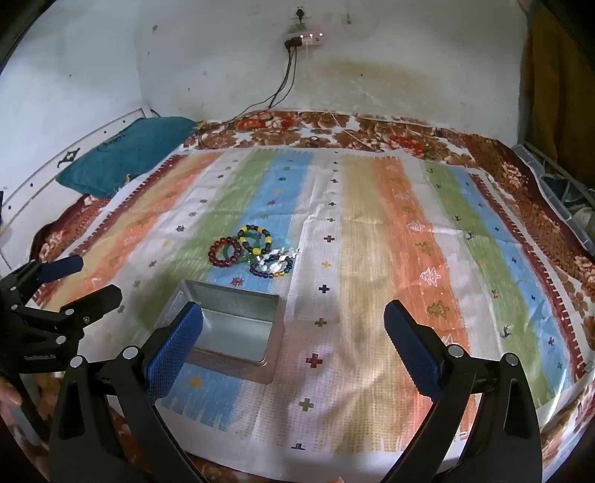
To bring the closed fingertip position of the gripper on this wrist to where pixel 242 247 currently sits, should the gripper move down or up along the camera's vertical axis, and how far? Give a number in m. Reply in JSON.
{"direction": "up", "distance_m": 0.028}

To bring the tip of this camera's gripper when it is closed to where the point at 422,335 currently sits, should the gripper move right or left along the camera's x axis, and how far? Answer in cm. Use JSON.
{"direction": "right", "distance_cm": 5.0}

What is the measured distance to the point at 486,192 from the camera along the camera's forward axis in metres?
0.581

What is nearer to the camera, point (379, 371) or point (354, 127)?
point (379, 371)

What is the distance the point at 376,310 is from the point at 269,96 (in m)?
1.018

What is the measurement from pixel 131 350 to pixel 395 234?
0.450 meters

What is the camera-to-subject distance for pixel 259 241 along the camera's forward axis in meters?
0.428

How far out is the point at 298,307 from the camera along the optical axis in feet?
1.050

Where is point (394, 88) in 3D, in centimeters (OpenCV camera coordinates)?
(43.4, -68.6, 77.7)

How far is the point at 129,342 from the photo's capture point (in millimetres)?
255

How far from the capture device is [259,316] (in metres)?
0.297

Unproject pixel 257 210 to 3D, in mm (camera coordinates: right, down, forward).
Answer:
(-90, -72, 507)

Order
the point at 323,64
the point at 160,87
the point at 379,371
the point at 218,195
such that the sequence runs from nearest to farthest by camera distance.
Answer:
1. the point at 379,371
2. the point at 218,195
3. the point at 323,64
4. the point at 160,87

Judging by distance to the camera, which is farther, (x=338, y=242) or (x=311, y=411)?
(x=338, y=242)

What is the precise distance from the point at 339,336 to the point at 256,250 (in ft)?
0.658

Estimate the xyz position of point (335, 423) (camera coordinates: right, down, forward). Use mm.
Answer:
(42, 197, 190)

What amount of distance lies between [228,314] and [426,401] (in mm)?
296

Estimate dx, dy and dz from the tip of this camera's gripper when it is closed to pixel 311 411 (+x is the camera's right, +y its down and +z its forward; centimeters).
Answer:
(1.5, 14.9, 7.3)

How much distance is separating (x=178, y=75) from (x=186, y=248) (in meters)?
1.090

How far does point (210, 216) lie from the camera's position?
50.5 centimetres

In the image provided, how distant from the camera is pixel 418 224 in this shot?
17.72 inches

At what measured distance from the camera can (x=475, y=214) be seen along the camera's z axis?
48.2cm

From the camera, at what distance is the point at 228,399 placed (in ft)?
0.703

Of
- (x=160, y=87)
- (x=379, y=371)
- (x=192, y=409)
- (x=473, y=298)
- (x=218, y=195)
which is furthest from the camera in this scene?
(x=160, y=87)

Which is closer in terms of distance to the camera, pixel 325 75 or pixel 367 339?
pixel 367 339

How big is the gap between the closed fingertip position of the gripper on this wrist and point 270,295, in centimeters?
14.2

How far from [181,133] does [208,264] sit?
2.768 feet
